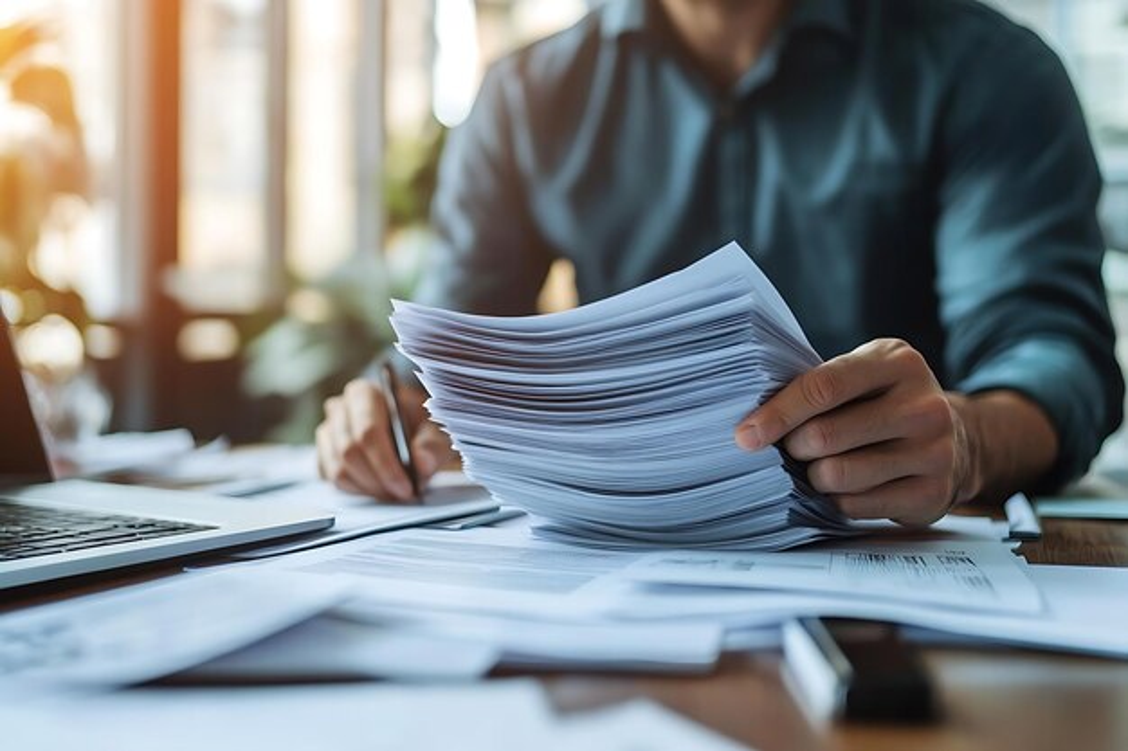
Width of the pen seen at 399,425 please.
12 millimetres
How far away from the viewer does the pen seen at 399,425 sit?
1222 millimetres
Tell me the distance from the viewpoint to the black object on desk.
754 millimetres
Between the shirt cuff seen at 1055,395 and the printed document seen at 865,573, which is at greater depth?
the shirt cuff
how wide the shirt cuff seen at 1055,395 is?
106 millimetres
Estimate the true distance between the printed document seen at 865,573 and the black object on desk seen at 858,670.
163 millimetres
